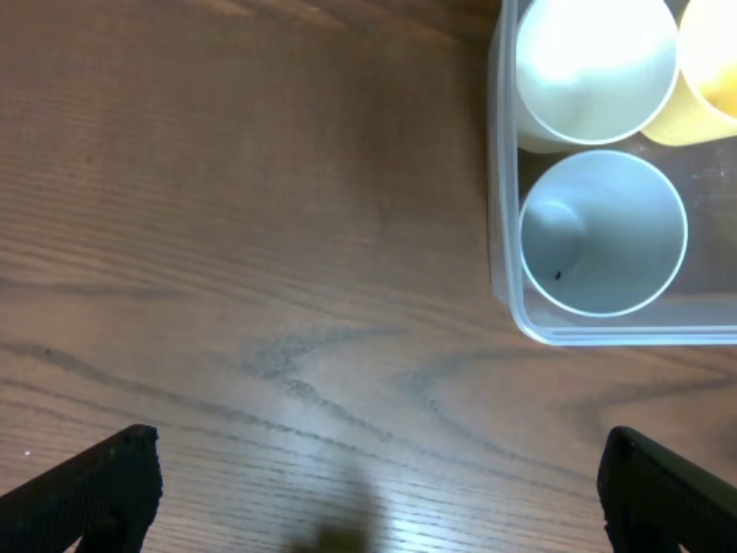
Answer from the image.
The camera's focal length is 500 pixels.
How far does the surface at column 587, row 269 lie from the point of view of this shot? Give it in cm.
About 29.8 cm from the camera.

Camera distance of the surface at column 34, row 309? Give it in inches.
It's about 12.7 in away.

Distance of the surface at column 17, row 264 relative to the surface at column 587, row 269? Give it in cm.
I'd say 36.0 cm.

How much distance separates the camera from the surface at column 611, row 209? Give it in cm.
About 26.2 cm from the camera.

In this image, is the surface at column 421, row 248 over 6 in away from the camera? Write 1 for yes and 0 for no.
1

